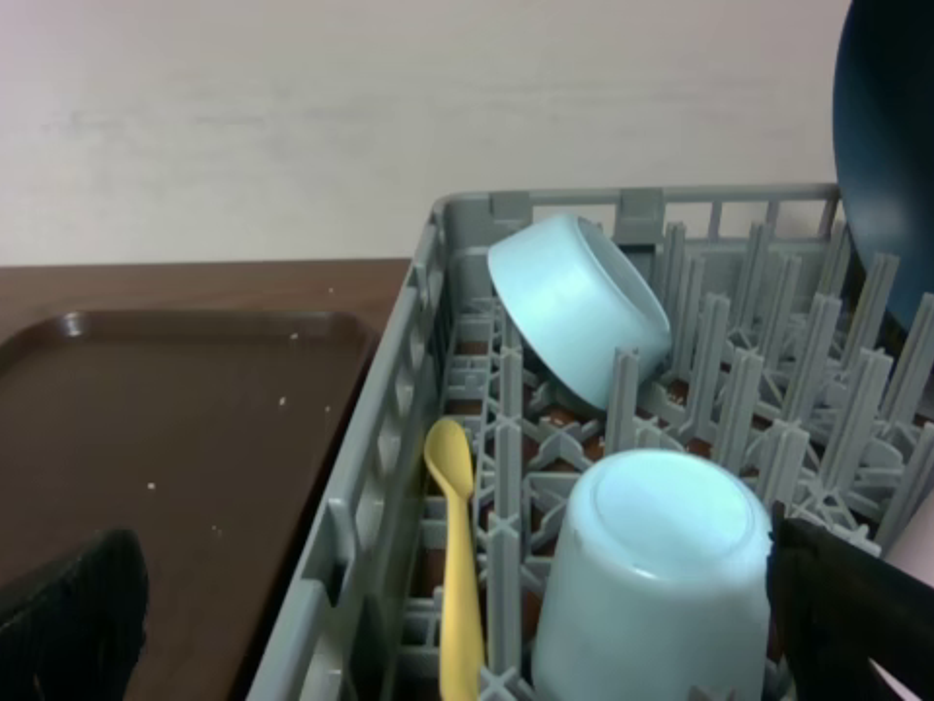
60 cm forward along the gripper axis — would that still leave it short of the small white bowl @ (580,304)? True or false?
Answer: False
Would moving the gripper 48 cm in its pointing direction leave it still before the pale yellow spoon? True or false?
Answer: False
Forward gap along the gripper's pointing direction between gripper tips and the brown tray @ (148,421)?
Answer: The brown tray: 28.2 cm.
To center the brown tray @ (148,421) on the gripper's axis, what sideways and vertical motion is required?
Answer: To line the gripper up with the brown tray @ (148,421) in its own frame, it should move 19.6 cm left and 14.4 cm down.
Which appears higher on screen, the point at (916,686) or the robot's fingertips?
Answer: The robot's fingertips are higher in the picture.
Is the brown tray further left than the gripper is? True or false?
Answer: True
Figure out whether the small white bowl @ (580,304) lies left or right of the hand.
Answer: Right, as far as I can tell.
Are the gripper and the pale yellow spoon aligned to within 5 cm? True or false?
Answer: False
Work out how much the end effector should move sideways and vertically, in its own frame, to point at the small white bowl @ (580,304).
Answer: It's 6.7 cm right and 4.1 cm down in the gripper's frame.
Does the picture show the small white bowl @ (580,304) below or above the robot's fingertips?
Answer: The small white bowl @ (580,304) appears above the robot's fingertips in the picture.
